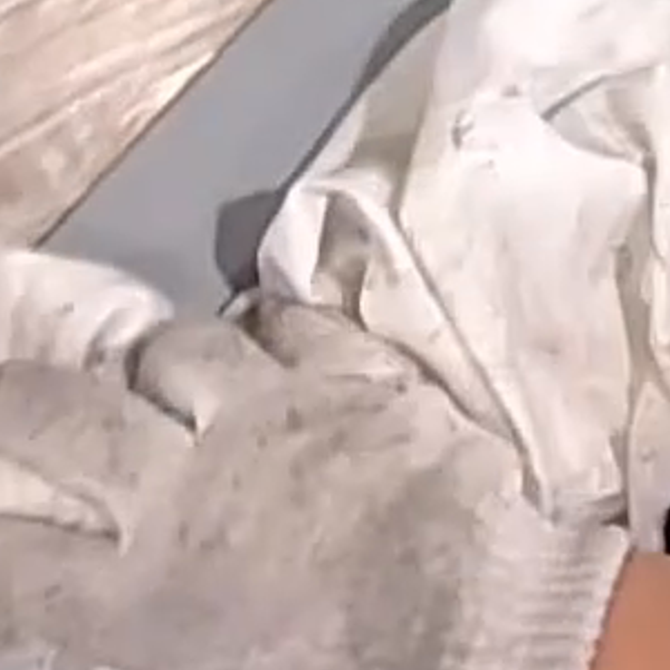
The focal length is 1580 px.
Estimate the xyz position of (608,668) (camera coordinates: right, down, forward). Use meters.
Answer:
(0.059, 0.072, 0.343)

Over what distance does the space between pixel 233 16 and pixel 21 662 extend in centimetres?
18.2

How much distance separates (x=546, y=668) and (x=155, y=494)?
93 mm

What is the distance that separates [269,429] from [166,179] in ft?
0.35

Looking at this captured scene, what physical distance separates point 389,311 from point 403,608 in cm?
7.1

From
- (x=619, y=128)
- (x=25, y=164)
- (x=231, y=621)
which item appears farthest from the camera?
(x=25, y=164)

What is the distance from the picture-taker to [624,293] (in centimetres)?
39.8

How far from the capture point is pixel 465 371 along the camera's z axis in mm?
374

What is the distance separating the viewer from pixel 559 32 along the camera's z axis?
405 mm

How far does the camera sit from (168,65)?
1.432ft

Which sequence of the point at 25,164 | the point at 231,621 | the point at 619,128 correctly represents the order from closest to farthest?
the point at 231,621 → the point at 619,128 → the point at 25,164

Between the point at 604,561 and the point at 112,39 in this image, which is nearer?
the point at 604,561

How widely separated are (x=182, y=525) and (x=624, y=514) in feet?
0.42

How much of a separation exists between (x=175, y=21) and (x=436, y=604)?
18.5 cm

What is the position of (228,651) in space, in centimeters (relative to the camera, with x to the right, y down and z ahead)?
(-2.3, 6.8, 34.1)

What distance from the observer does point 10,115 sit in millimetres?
430

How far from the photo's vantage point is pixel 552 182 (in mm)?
368

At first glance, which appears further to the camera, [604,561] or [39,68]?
[39,68]

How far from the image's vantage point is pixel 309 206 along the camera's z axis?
0.37 m

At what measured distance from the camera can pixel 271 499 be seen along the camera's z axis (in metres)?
0.35

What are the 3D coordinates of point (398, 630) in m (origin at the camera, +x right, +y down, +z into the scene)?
(0.014, 0.063, 0.339)

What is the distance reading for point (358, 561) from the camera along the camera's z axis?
0.35 metres

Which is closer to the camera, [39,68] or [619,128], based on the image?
[619,128]
